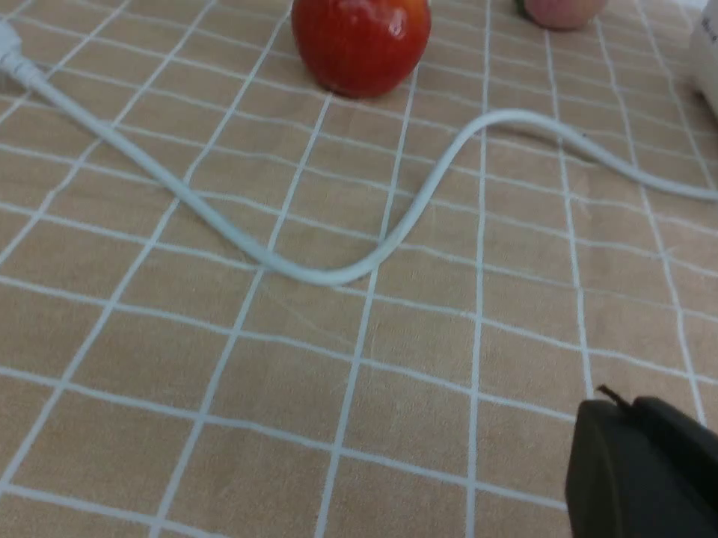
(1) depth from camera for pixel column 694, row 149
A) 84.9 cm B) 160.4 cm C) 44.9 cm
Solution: C)
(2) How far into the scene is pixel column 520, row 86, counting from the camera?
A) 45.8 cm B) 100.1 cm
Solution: A)
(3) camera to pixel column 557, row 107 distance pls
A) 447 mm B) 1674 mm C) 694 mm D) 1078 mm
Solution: A)
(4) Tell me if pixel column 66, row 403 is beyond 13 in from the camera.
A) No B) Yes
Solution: A)
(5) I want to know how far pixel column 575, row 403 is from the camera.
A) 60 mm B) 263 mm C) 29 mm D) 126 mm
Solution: B)
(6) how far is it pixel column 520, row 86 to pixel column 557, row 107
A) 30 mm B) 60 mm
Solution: A)
